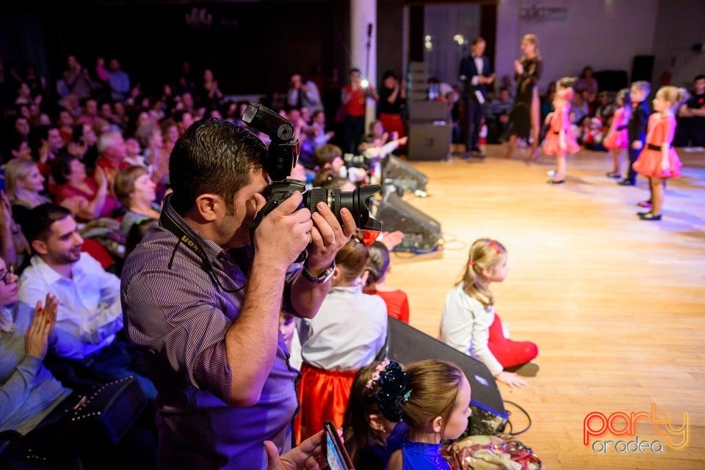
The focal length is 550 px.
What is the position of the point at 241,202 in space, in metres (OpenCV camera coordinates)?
(-0.22, -0.07, 1.11)

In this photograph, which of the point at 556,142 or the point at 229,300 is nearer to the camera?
the point at 229,300

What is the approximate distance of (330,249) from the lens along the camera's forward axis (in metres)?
1.22

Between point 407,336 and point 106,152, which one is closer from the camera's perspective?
point 407,336

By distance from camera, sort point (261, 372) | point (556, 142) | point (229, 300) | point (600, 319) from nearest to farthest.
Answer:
1. point (261, 372)
2. point (229, 300)
3. point (600, 319)
4. point (556, 142)

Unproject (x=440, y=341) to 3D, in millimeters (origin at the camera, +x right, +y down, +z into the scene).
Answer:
(391, 475, 2443)

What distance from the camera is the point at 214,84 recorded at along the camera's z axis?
31.2 ft

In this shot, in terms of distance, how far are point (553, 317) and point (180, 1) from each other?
34.3ft

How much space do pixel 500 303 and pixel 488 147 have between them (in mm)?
6095

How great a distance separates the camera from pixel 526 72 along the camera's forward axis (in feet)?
24.3

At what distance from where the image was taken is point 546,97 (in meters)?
9.70

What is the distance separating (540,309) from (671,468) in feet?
4.56

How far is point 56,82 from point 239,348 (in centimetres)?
1091

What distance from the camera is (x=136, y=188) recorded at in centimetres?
332

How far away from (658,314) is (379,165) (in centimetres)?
327

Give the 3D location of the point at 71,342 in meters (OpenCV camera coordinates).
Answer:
(-1.20, 0.46, 2.34)

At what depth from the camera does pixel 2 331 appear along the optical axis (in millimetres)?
2025

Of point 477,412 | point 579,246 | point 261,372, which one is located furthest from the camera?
point 579,246

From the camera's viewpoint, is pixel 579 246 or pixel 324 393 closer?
pixel 324 393

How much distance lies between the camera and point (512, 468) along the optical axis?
188 cm

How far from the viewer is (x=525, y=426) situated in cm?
236

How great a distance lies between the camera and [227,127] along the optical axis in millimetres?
1121

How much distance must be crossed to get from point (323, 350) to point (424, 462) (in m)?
0.64
